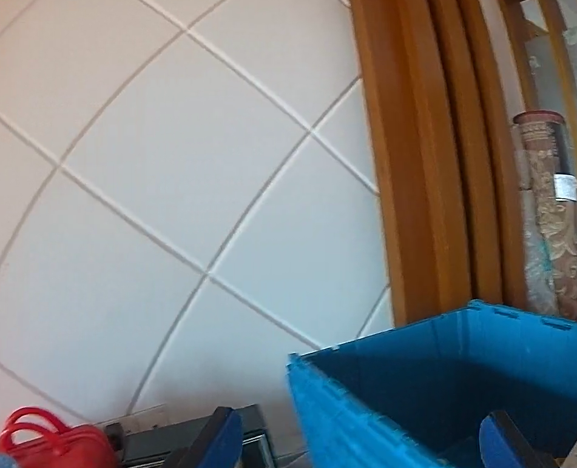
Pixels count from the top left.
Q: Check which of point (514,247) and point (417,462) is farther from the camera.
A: point (514,247)
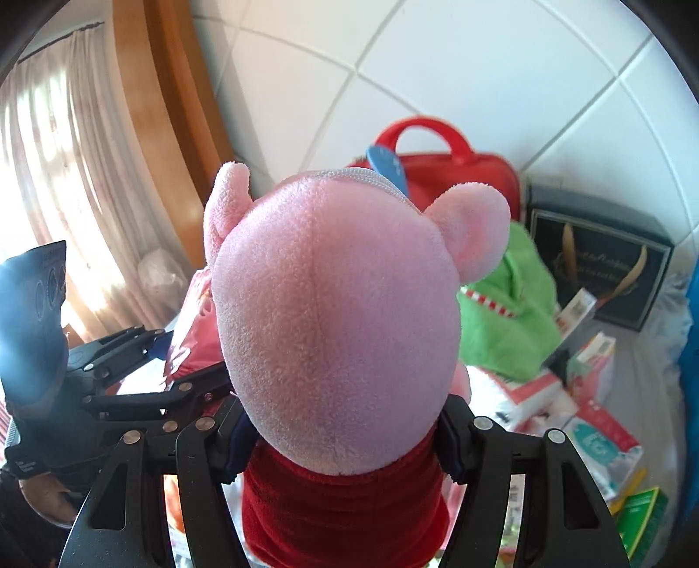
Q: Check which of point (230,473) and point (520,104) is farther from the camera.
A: point (520,104)
